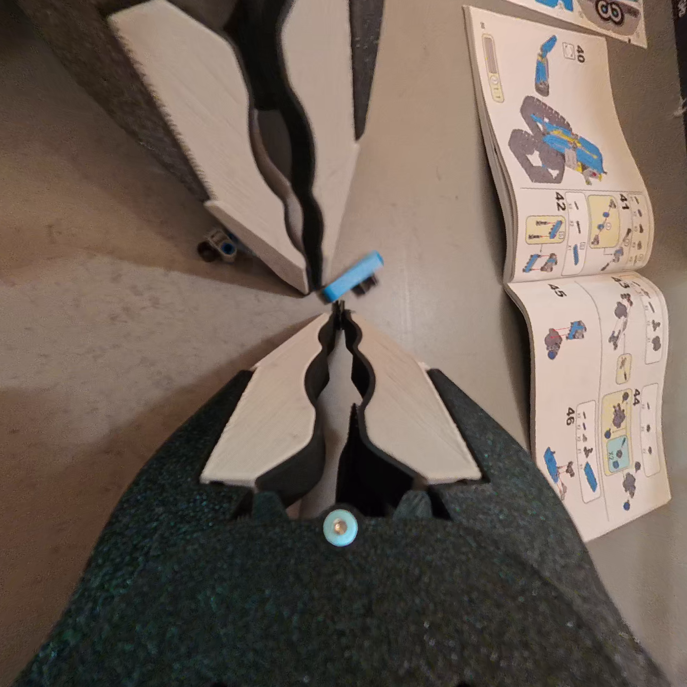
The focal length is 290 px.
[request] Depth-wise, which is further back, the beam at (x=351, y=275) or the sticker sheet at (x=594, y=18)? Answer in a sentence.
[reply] For the beam at (x=351, y=275) versus the sticker sheet at (x=594, y=18), the deeper object is the sticker sheet.
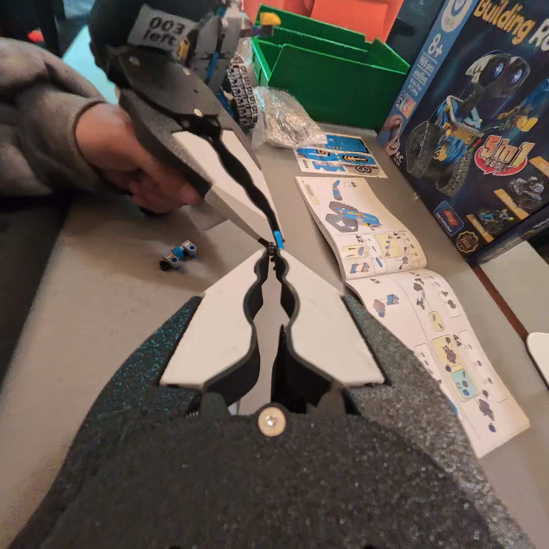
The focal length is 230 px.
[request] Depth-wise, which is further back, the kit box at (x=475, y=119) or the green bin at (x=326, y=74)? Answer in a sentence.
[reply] For the kit box at (x=475, y=119) versus the green bin at (x=326, y=74), the deeper object is the green bin.
